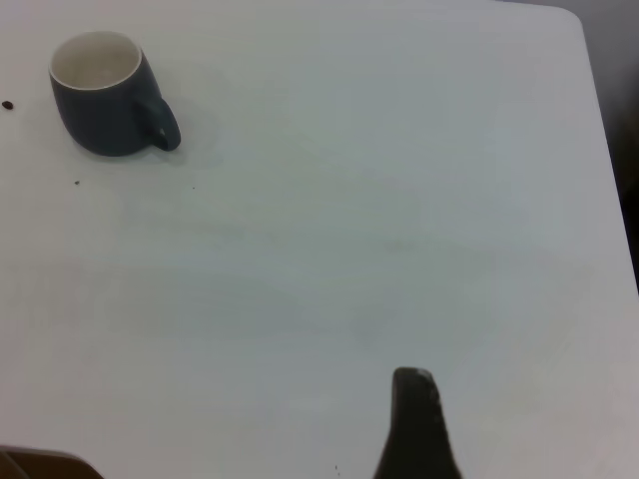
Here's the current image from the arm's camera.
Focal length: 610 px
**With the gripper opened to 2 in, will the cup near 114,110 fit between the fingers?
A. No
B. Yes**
A

